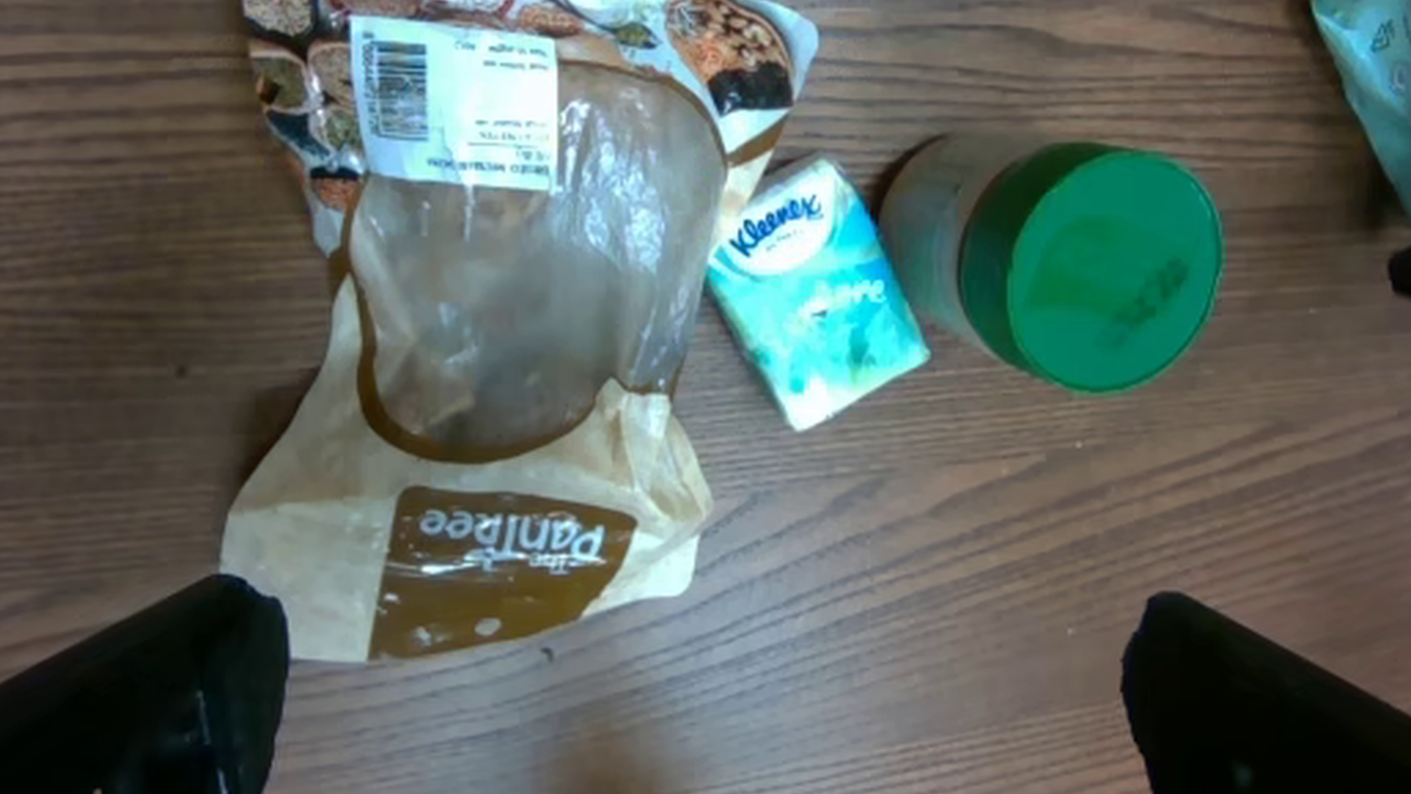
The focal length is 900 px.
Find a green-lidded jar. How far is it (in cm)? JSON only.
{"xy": [1052, 243], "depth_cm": 22.9}
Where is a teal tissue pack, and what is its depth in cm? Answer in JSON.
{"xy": [800, 276], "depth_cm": 27.5}
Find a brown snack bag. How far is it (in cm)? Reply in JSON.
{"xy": [525, 116], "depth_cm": 22.1}
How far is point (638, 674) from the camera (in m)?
0.33
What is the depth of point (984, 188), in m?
0.25
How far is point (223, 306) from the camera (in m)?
0.27
